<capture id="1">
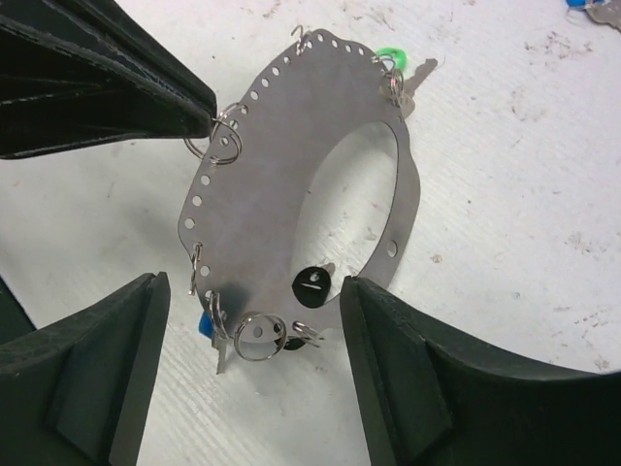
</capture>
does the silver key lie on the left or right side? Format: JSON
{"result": "right"}
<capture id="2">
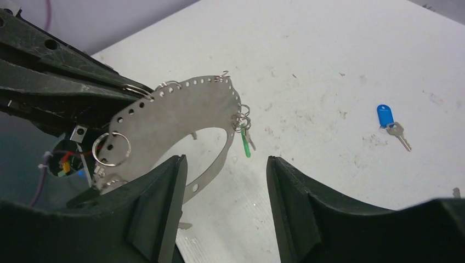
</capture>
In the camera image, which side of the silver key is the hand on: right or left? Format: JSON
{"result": "left"}
